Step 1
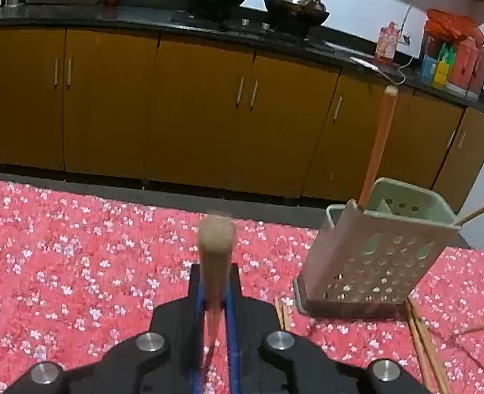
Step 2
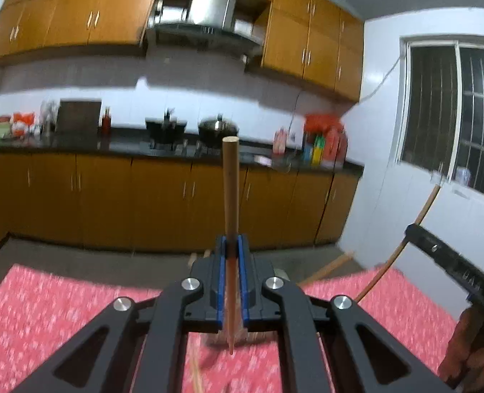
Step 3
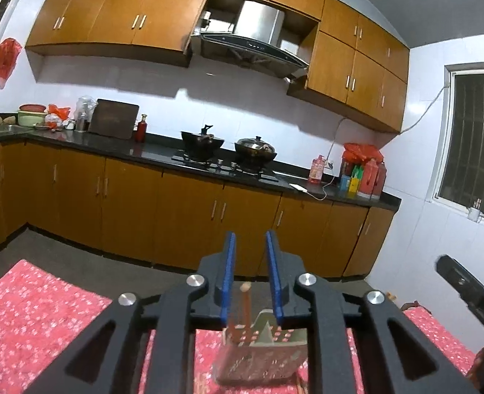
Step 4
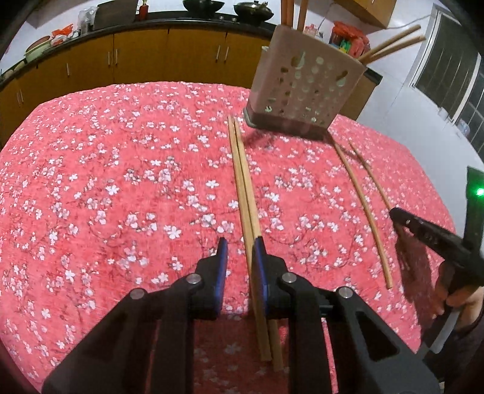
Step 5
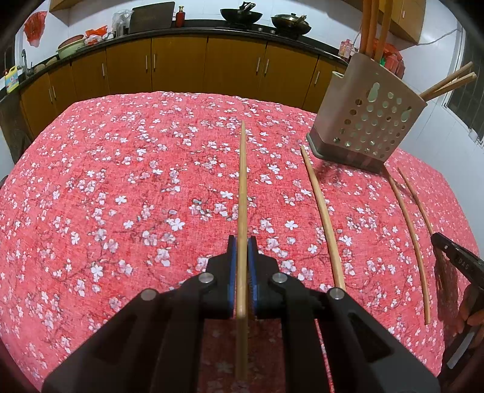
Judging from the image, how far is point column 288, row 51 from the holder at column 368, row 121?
~1.16 metres.
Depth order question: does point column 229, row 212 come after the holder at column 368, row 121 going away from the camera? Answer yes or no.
No.
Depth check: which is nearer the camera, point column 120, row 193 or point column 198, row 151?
Point column 120, row 193.
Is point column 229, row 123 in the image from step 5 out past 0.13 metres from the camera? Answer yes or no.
Yes.
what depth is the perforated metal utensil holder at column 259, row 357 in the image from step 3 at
~0.25 metres.
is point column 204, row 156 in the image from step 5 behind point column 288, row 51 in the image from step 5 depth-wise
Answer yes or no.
No.
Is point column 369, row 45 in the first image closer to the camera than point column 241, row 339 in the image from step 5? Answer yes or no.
No.
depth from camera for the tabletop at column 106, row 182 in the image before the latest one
~0.14 metres.
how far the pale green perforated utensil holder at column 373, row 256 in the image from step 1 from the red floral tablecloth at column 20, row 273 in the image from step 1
~0.35 metres.
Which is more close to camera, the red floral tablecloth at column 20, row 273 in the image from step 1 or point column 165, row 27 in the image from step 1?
The red floral tablecloth at column 20, row 273 in the image from step 1.
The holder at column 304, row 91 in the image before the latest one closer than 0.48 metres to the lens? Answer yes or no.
Yes.
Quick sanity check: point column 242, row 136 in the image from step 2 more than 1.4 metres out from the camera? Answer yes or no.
Yes.
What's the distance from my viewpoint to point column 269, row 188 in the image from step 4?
~0.18 metres.
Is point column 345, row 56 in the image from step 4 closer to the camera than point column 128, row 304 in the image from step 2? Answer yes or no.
No.
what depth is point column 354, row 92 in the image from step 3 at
~1.53 metres.
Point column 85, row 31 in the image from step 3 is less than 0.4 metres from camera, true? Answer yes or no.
No.
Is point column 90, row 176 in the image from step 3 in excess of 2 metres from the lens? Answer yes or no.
No.
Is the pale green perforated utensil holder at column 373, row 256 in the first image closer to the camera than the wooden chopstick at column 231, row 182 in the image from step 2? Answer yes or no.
No.
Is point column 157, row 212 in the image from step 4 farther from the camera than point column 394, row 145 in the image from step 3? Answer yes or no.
No.
